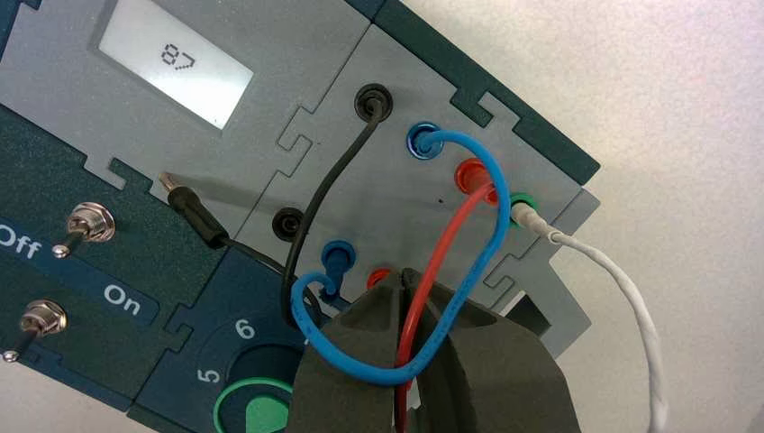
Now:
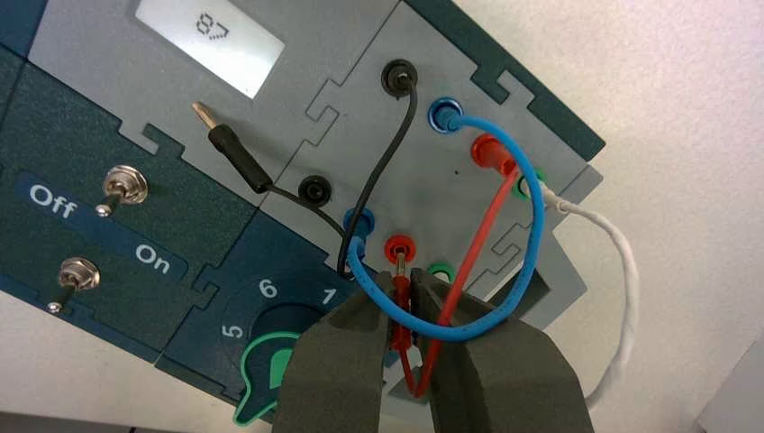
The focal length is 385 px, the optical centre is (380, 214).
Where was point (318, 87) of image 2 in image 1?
[289, 116]
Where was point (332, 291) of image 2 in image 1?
hidden
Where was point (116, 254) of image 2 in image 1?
[83, 296]
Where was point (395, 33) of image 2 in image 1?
[367, 57]
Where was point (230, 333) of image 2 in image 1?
[206, 378]
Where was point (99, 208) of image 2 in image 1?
[56, 249]
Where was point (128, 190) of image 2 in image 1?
[93, 228]
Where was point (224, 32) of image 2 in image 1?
[191, 62]
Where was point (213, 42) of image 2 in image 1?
[180, 73]
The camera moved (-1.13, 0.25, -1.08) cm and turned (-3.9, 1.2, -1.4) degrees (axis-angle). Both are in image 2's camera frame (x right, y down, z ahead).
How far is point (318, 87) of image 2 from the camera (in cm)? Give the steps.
Match in image 1: (289, 116)
Lens distortion: small
Corrected for the turn = (289, 116) rotated by (3.9, -1.2, 1.4) degrees = (281, 85)
Disparity in x = 281 - 318 = -37 px
Pixels from centre = 281 - 380 = -99 px
Depth = (focal length × move right - pixels from centre × move ahead) / disparity = (385 × (-1.13) - (-99) × (-1.08)) / (-37) = (-435.05 - 106.92) / (-37) = -541.97 / (-37) = 14.6 cm
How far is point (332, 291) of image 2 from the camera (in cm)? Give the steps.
Match in image 1: hidden, so can't triangulate
Depth by eye ≈ 18.2 cm
